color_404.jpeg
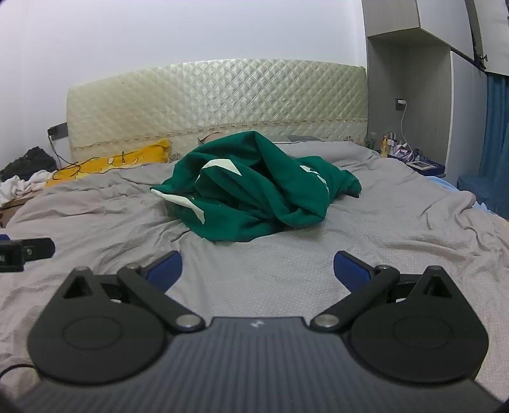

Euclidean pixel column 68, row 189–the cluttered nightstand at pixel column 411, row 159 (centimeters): 183
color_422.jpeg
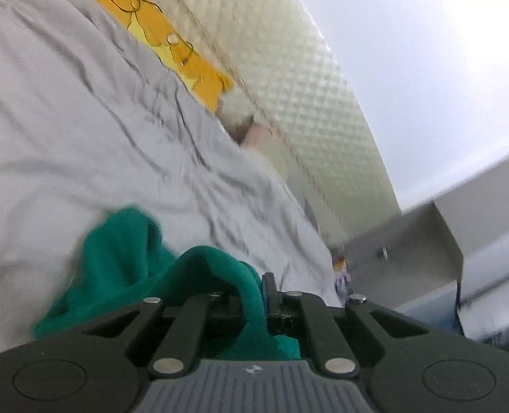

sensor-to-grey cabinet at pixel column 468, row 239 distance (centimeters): 136
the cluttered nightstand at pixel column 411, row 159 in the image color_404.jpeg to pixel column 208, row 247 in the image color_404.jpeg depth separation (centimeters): 81
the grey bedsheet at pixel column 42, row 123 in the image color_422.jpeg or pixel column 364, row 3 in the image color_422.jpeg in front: grey bedsheet at pixel column 42, row 123 in the image color_422.jpeg
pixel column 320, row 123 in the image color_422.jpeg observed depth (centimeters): 124
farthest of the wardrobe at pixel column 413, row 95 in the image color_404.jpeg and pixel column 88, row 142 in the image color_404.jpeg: wardrobe at pixel column 413, row 95 in the image color_404.jpeg
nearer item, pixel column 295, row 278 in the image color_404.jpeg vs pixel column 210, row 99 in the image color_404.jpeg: pixel column 295, row 278 in the image color_404.jpeg
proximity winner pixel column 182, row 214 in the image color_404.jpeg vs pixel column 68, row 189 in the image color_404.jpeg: pixel column 182, row 214 in the image color_404.jpeg
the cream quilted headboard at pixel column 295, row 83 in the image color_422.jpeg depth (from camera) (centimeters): 111
